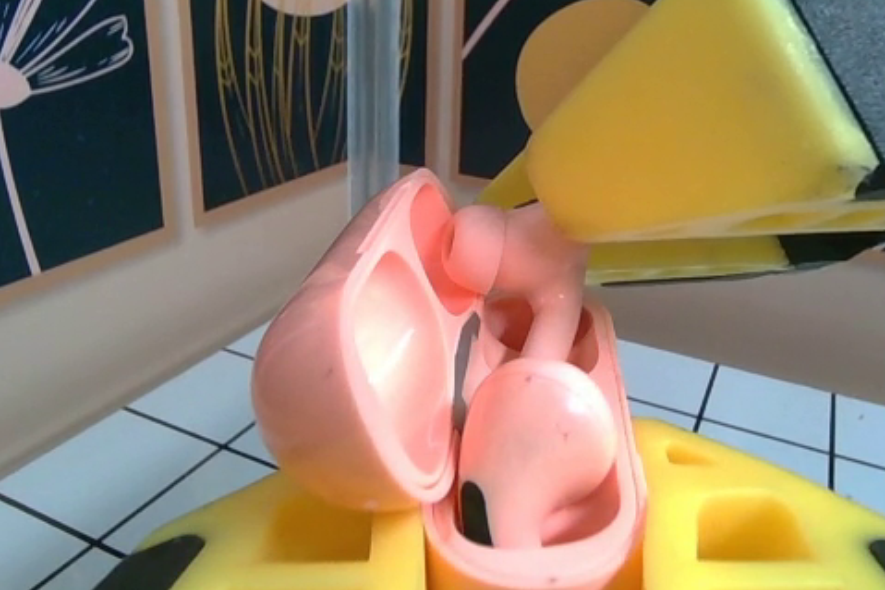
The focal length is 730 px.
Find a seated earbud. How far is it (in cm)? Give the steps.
Location: (538, 446)
Edge pixels: (461, 448), (614, 460)
Size in the image = √((614 - 461)² + (460 - 448)²) = 153 px
Physical size ≈ 1.4 cm
Distance from the camera = focal length × physical size / size in the image = 730 × 1.4 / 153 = 6.7 cm
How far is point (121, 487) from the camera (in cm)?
46.8
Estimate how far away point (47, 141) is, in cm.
49.5
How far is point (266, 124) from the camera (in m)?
0.69
